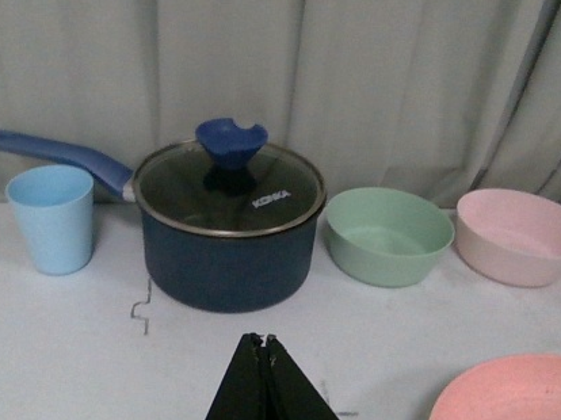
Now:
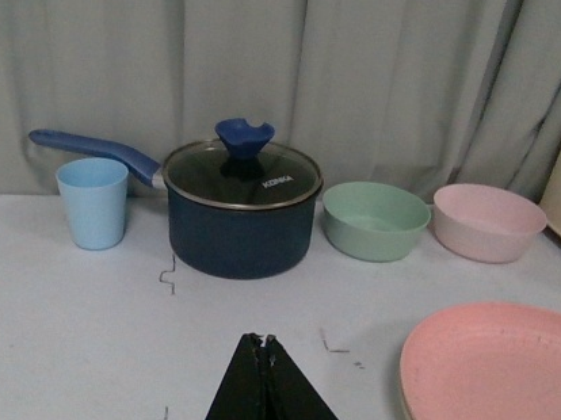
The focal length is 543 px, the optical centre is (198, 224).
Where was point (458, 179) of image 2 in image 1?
[485, 182]
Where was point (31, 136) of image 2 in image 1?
out of view
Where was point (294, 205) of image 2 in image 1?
[292, 229]
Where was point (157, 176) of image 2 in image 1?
[129, 188]
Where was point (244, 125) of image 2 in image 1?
[231, 127]
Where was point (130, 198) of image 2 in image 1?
[100, 207]
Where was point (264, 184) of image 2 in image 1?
[255, 203]
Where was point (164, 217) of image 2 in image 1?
[139, 231]
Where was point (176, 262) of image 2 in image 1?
[152, 289]
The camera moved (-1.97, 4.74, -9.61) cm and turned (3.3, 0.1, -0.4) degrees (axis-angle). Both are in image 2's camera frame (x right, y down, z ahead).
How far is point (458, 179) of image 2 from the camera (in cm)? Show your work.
Same point in image 1: (485, 182)
Lens distortion: small
Without the rotation = (485, 182) rotated by (-3.3, -0.1, 0.4) degrees = (483, 215)
Shift in y = 215 − 179 = 36 px
Pixels from centre = 215 − 224 = -9 px
Depth = (focal length × move down − pixels from centre × move ahead) ÷ shift = (543 × 4.74 − (-9) × (-9.61)) ÷ 36 = (2573.82 − 86.49) ÷ 36 = 2487.33 ÷ 36 = 69.1 cm
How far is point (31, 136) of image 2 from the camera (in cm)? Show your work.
Same point in image 1: out of view, so can't triangulate
Depth by eye ≈ 63.4 cm
